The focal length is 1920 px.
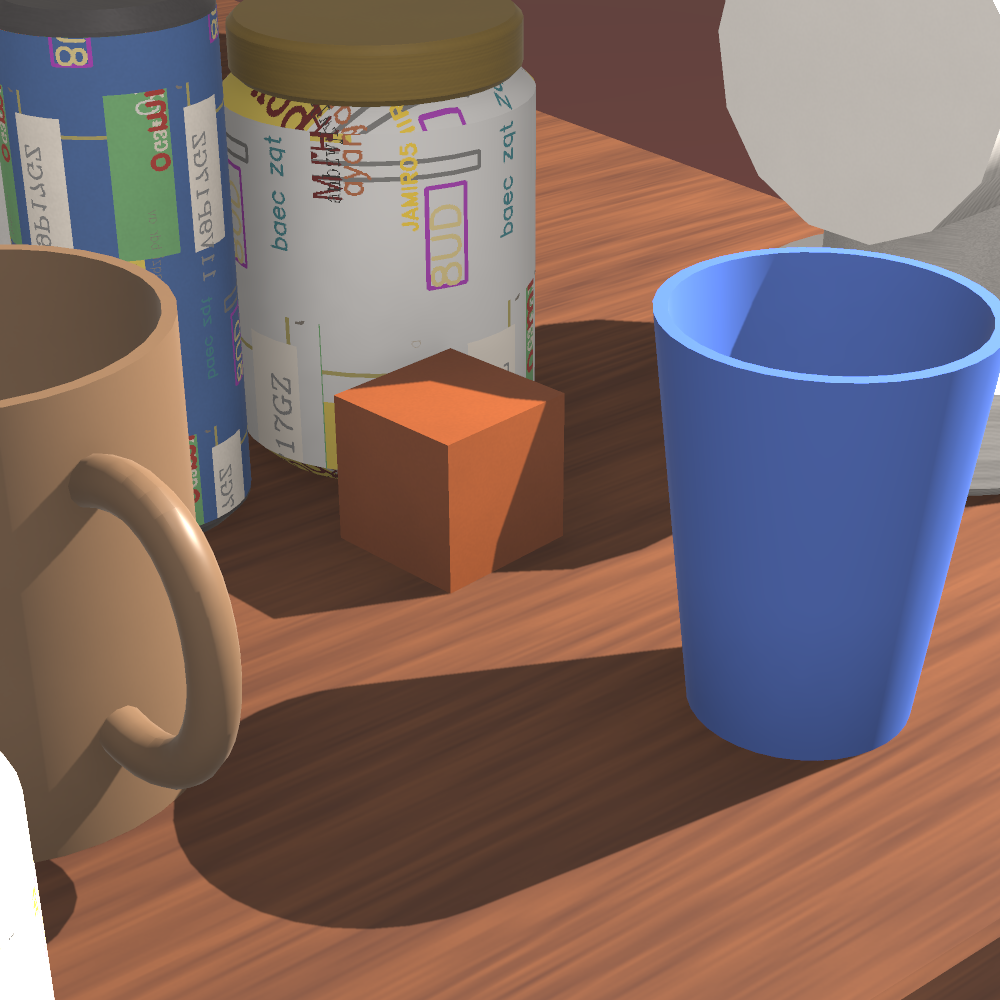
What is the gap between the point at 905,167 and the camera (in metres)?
0.470

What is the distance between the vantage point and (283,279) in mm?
485

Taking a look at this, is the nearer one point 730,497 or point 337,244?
point 730,497

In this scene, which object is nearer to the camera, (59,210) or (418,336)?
(59,210)

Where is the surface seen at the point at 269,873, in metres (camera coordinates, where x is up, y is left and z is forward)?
(-0.072, 0.044, 0.367)

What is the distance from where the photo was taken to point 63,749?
0.362 meters

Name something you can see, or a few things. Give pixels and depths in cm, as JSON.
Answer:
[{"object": "mug", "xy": [90, 568], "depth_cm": 35.0}, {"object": "jar", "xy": [375, 200], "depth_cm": 46.7}]

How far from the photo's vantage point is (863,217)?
0.485 metres

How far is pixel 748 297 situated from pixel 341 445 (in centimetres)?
11.5

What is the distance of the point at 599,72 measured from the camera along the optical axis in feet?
12.669

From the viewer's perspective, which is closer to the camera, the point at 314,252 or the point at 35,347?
the point at 35,347

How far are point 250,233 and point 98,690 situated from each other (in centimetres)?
16.4

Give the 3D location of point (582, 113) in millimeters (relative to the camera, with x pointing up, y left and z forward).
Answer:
(729, -156, 3613)

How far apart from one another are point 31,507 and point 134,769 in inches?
2.19

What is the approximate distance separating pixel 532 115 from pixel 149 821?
0.210 meters

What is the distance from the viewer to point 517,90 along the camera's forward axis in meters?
0.483

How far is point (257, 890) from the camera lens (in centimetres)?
36.3

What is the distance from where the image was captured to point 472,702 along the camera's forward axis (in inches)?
16.48
